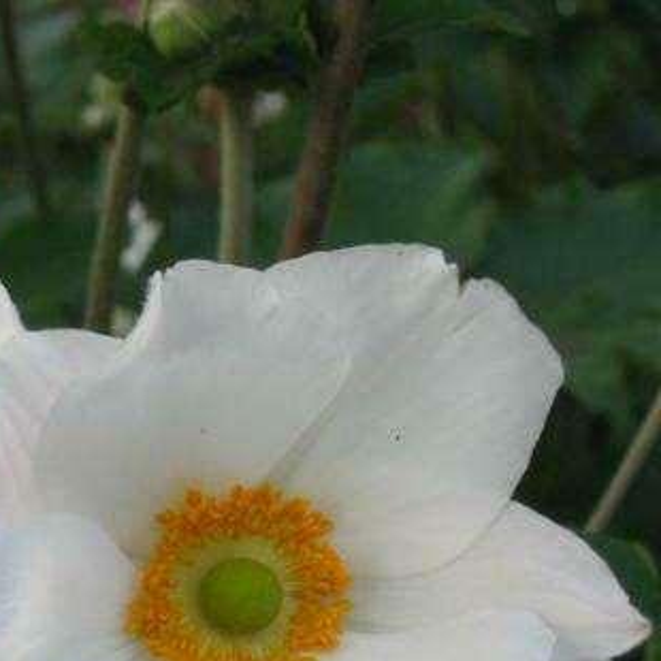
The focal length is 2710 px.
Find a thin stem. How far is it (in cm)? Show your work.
Position in the image: (114, 214)
Edge pixels: (92, 329), (129, 97)
Size in the image = sqrt((129 - 92)^2 + (329 - 97)^2) = 235 px
Actual size ≈ 3.1 cm
Distance from the camera = focal length * actual size / size in the image = 2710 * 3.1 / 235 = 35.7 cm
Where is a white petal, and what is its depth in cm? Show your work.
Position in the image: (418, 406)
Edge pixels: (410, 248), (418, 568)
Size in the image = sqrt((418 - 410)^2 + (568 - 248)^2) = 320 px
Actual size ≈ 3.4 cm
Distance from the camera = focal length * actual size / size in the image = 2710 * 3.4 / 320 = 28.8 cm
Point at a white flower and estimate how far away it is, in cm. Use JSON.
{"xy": [271, 593], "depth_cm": 29.5}
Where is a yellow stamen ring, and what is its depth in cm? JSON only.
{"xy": [242, 595], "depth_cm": 29.5}
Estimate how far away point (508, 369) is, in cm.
28.1
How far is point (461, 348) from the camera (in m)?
0.28
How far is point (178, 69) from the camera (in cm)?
32.1
